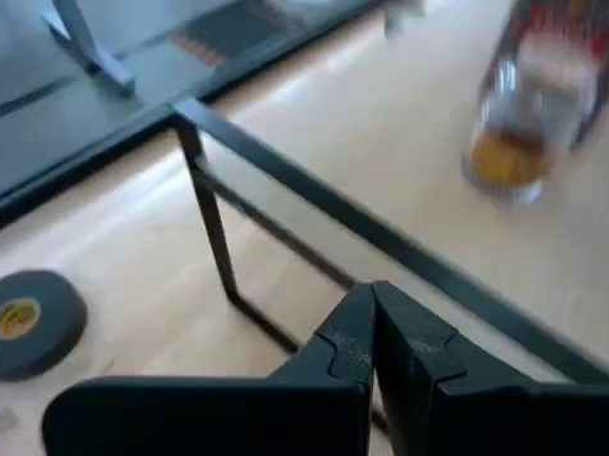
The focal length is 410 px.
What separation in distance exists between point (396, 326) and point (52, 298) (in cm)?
30.5

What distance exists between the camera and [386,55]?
1.678 feet

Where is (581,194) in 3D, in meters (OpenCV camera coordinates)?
(0.265, -0.032, 0.374)

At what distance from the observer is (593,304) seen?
1.007 feet

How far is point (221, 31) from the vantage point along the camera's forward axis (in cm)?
205.9

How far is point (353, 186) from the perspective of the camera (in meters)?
0.384

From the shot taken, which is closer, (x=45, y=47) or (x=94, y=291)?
(x=94, y=291)

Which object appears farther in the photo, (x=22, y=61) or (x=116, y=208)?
(x=22, y=61)

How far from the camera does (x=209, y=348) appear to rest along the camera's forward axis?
0.296 meters

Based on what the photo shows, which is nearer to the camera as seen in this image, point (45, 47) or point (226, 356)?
point (226, 356)

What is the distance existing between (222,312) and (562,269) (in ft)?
0.912

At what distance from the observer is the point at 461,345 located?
68mm

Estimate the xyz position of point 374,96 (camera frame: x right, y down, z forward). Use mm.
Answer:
(80, -149, 462)

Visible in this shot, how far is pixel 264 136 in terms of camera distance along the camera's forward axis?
1.394 feet

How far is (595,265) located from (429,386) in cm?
35.1

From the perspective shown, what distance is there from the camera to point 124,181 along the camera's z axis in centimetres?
39.2

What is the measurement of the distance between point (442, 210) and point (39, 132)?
5.673 feet
